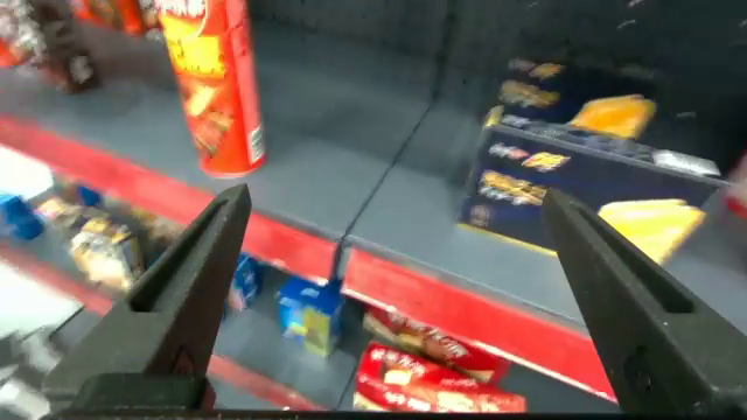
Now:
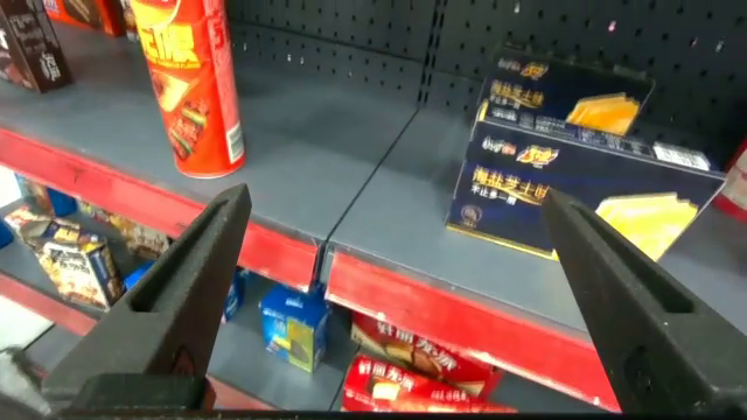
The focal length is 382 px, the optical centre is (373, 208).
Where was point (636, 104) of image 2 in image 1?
[645, 103]
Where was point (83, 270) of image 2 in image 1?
[111, 258]
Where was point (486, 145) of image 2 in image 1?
[494, 149]
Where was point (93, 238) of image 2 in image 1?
[120, 230]
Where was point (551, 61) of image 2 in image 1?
[562, 61]
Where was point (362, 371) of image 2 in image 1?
[375, 358]
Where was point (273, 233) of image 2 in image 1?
[290, 229]
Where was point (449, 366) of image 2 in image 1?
[459, 354]
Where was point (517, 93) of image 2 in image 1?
[527, 93]
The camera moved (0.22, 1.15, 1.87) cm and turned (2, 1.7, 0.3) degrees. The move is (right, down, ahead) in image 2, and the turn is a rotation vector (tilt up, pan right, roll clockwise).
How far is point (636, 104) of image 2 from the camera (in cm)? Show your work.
Same point in image 1: (645, 103)
Lens distortion: small
Corrected for the turn = (645, 103) rotated by (-2, -1.7, -0.3) degrees = (625, 118)
Parallax in y = 118 - 104 = 14 px
Pixels from centre = 118 - 208 = -90 px
Depth = (focal length * move down - pixels from centre * move ahead) / parallax = (382 * 1.15 - (-90) * 1.87) / 14 = (439.3 - (-168.3)) / 14 = 607.6 / 14 = 43.4 cm
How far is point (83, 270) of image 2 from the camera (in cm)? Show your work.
Same point in image 1: (111, 258)
Lens distortion: small
Corrected for the turn = (111, 258) rotated by (-2, -1.7, -0.3) degrees = (93, 274)
Parallax in x = 93 - 83 = 10 px
Pixels from centre = 93 - 373 = -280 px
Depth = (focal length * move right - pixels from centre * move ahead) / parallax = (382 * 0.22 - (-280) * 1.87) / 10 = (84.04 - (-523.6)) / 10 = 607.64 / 10 = 60.8 cm
